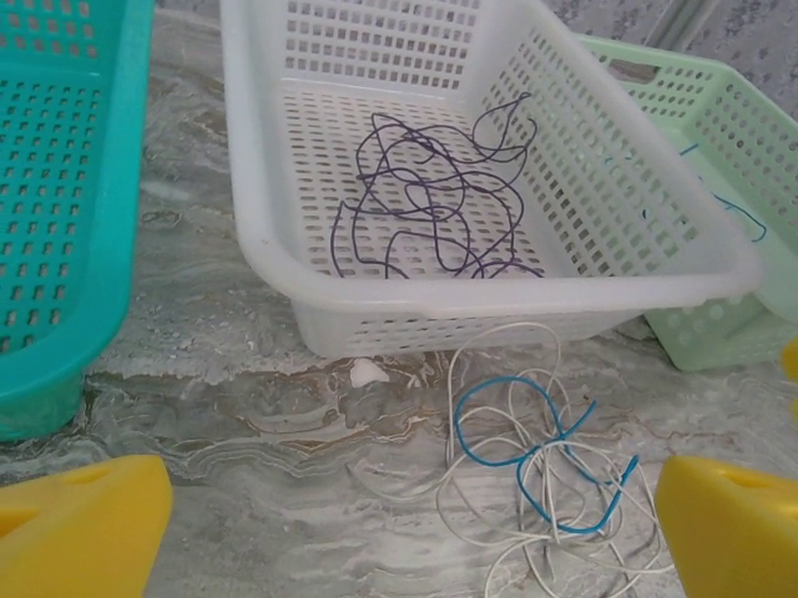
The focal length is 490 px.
The pale green basket at column 698, row 335 lies roughly 293 mm from the fingertips.
